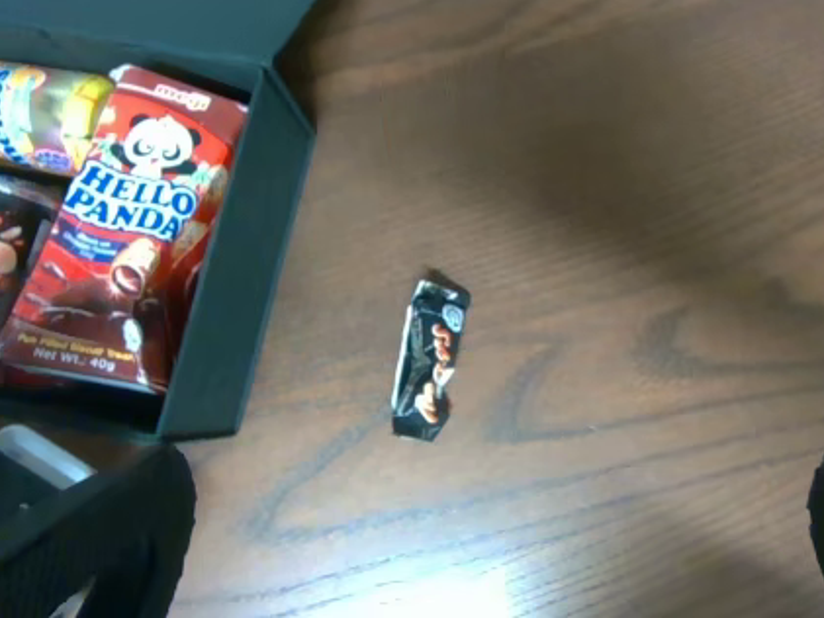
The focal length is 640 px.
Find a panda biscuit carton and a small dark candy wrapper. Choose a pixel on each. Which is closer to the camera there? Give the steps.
Panda biscuit carton: pixel (98, 315), depth ≈ 25.9 cm
Small dark candy wrapper: pixel (441, 302), depth ≈ 34.5 cm
Comparison: 25.9 < 34.5
Closer to the camera: panda biscuit carton
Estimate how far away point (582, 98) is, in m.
0.39
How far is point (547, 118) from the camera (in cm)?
38.8
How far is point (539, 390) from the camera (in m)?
0.35
